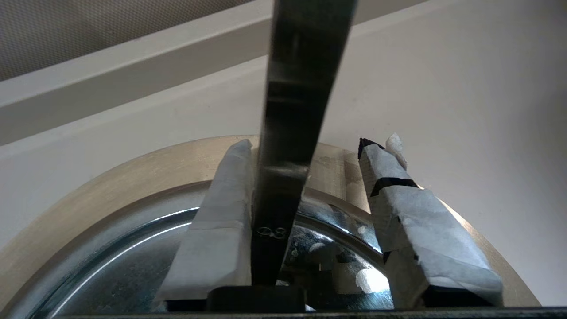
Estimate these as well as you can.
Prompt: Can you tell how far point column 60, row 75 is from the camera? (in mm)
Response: about 143 mm

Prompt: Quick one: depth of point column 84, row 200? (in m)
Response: about 0.138 m

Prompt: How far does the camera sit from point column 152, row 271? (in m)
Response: about 0.131 m

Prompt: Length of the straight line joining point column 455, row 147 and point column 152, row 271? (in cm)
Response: about 16.5 cm

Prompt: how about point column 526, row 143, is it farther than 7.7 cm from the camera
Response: yes

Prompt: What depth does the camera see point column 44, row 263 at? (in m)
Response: about 0.128 m

